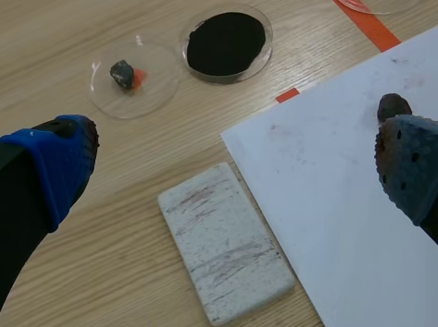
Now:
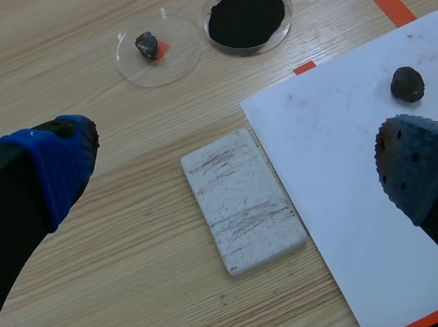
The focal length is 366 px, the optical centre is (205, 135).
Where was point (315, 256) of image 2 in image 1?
[304, 301]
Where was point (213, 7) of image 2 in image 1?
[191, 33]
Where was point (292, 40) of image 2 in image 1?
[273, 66]
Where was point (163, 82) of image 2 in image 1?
[140, 113]
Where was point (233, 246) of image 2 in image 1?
[215, 293]
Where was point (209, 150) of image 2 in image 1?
[188, 186]
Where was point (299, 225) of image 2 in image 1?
[286, 269]
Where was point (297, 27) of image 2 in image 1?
[279, 52]
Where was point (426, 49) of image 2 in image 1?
[412, 74]
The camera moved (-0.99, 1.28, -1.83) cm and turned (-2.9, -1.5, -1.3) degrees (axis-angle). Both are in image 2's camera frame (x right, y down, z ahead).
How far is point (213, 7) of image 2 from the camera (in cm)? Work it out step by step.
Match in image 1: (191, 33)
Lens distortion: small
With the camera's turn undone = (191, 33) rotated by (2.9, 1.5, 1.3) degrees = (203, 13)
Disparity in x = 203 - 213 = -10 px
Pixels from centre = 203 - 205 = -2 px
Depth = (focal length * move right - pixels from centre * move ahead) / disparity = (366 * (-0.99) - (-2) * (-1.83)) / (-10) = (-362.34 - 3.66) / (-10) = -366 / (-10) = 36.6 cm
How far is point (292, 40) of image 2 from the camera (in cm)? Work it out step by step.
Match in image 1: (273, 66)
Lens distortion: small
With the camera's turn undone = (273, 66) rotated by (2.9, 1.5, 1.3) degrees = (286, 48)
Disparity in y = 48 - 40 = 8 px, too small to triangulate
Depth by eye ≈ 34.2 cm
